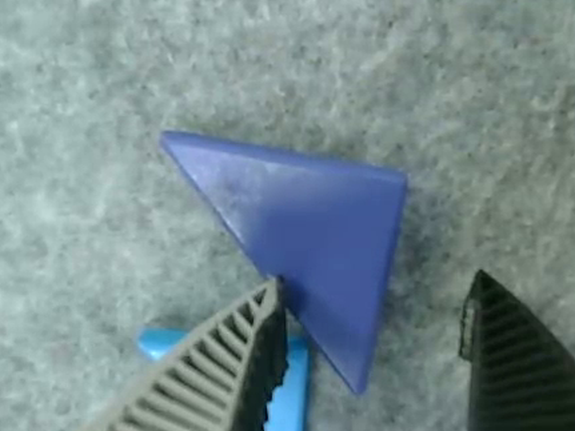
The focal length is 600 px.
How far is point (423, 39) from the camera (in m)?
0.11
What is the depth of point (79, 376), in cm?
11.9
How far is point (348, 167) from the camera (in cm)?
10.6
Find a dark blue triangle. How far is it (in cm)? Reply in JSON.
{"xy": [311, 220], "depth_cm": 10.6}
